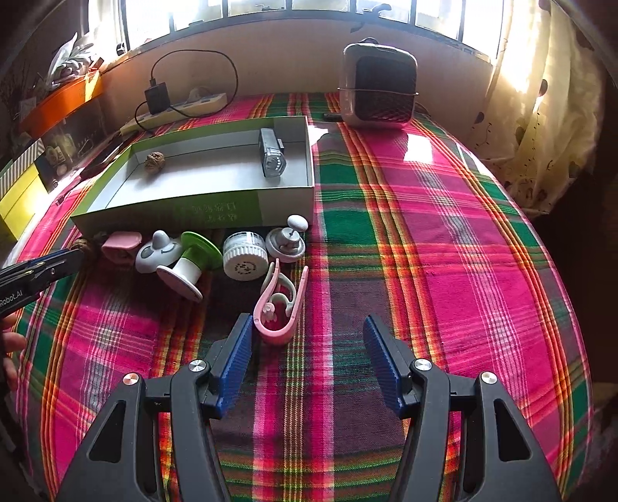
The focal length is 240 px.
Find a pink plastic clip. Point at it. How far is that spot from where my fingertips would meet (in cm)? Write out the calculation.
Where the fingertips would meet: pixel (309, 324), depth ≈ 12.9 cm
Pink plastic clip: pixel (265, 309), depth ≈ 12.0 cm
Forward = object depth − fingertip depth = 12.0 − 12.9 = -0.9 cm
Right of the fingertips ≈ -2.3 cm
Down from the fingertips ≈ -1.0 cm
Total distance = √(forward² + right² + down²) = √((-0.9)² + (-2.3)² + (-1.0)²) = 2.7 cm
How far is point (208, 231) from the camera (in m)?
0.172
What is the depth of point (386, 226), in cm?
17.7
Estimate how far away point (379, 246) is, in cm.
16.6
